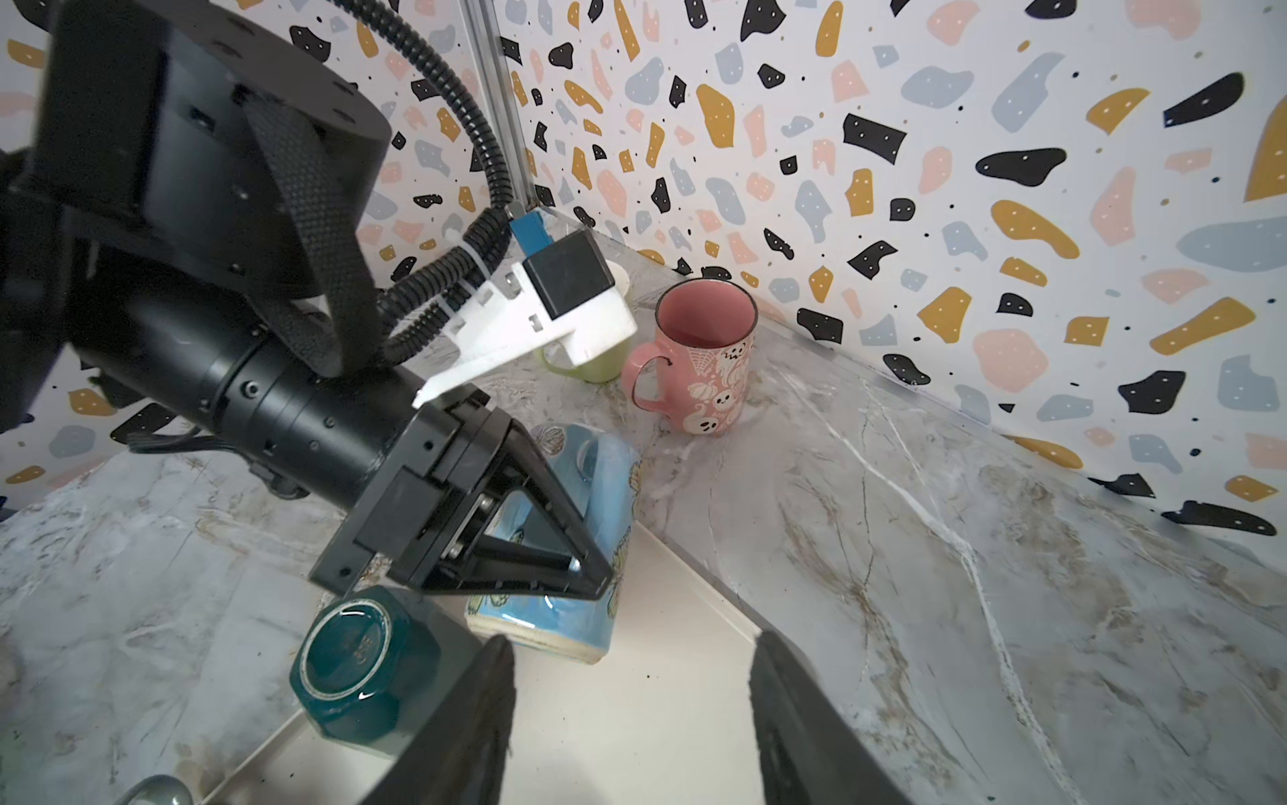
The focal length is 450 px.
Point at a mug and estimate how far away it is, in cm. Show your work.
Pixel: (708, 314)
Opposite edges: (667, 415), (737, 286)
Apparent size = sqrt((737 - 667)**2 + (415 - 286)**2) = 147 px
Physical size ~ 12.7 cm
Distance = focal length * physical size / apparent size = 450 * 12.7 / 147 = 38.9 cm
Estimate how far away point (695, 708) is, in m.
0.31
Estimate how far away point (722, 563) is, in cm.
37.2
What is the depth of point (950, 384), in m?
0.46
